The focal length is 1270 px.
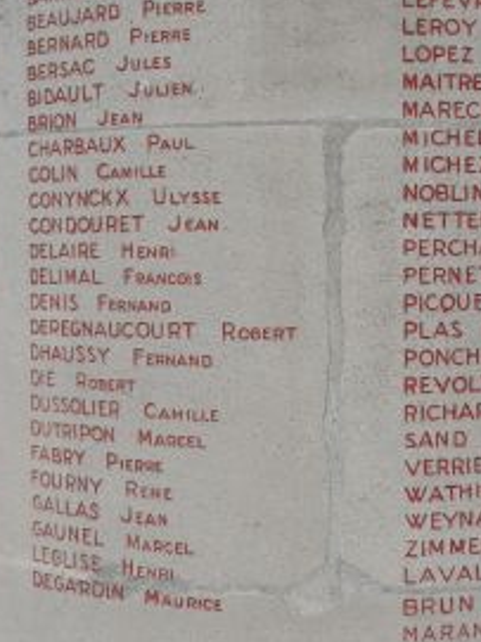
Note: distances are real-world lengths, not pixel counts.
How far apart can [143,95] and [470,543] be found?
5.35ft

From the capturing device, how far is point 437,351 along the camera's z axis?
3.64m

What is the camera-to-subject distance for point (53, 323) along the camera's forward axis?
399 cm

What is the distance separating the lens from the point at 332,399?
3635 millimetres

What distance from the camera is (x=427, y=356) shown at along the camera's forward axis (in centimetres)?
363

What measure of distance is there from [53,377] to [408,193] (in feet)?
4.14

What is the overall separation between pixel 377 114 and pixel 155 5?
0.74 metres

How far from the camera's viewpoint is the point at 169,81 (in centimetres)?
371

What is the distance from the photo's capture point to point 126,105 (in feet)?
12.4

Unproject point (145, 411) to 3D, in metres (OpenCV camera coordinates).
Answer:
(-0.28, 0.27, 3.81)

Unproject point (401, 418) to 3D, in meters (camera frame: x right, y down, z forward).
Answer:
(0.46, 0.28, 3.64)

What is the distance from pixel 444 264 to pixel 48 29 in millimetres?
1436

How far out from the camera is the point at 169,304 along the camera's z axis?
12.3ft

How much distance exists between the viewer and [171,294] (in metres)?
3.74

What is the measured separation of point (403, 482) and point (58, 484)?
1095 mm

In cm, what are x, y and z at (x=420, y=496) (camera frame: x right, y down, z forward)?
(52, 51, 366)

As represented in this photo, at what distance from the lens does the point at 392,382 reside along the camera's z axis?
11.9ft
